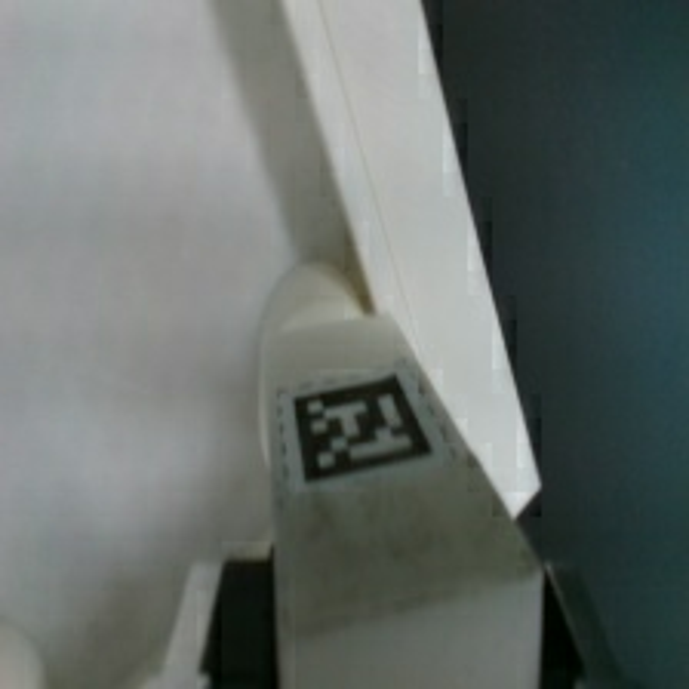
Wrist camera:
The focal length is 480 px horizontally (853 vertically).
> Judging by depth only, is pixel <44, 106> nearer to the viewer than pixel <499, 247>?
yes
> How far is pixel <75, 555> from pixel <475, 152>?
roughly 0.137 metres
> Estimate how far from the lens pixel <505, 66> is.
roughly 0.146 metres
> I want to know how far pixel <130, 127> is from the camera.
roughly 0.128 metres
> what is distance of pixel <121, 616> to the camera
roughly 0.148 metres
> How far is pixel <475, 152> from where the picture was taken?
roughly 0.148 metres
